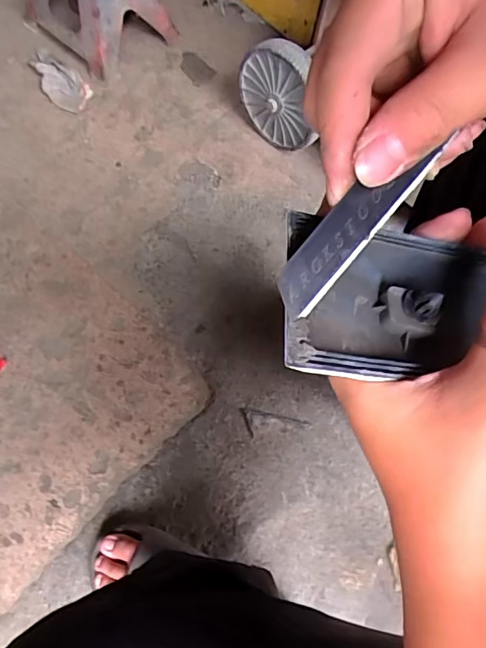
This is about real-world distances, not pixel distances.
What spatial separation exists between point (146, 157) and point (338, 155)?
0.87 m

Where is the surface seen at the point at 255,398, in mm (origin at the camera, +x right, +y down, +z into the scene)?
(20, 116, 758)

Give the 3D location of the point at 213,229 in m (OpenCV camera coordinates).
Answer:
(-0.055, -0.175, 0.900)

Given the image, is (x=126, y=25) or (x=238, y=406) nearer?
(x=238, y=406)

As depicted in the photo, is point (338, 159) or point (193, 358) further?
point (193, 358)

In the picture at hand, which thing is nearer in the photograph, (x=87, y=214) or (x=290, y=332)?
(x=290, y=332)

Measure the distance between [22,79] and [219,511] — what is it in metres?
0.97

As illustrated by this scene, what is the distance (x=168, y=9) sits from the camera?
3.818 feet

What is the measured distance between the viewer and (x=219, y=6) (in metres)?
1.22

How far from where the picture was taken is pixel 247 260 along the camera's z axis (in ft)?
2.87

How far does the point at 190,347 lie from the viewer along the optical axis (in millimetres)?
790

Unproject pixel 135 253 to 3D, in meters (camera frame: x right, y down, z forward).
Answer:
(-0.191, -0.125, 0.862)

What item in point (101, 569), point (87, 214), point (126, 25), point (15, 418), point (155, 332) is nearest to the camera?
point (101, 569)

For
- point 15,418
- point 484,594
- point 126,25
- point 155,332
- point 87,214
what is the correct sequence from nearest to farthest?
point 484,594 < point 15,418 < point 155,332 < point 87,214 < point 126,25

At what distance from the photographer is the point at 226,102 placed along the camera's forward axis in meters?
1.07

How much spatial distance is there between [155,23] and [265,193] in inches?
20.10

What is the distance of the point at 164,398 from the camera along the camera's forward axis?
2.476 ft

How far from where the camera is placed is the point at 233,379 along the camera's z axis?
77.0cm

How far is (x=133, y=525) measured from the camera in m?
0.66

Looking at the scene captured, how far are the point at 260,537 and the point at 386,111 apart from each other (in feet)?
2.06

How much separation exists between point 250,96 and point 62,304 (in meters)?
0.56

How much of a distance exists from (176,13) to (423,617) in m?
1.33

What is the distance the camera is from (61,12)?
1200 millimetres
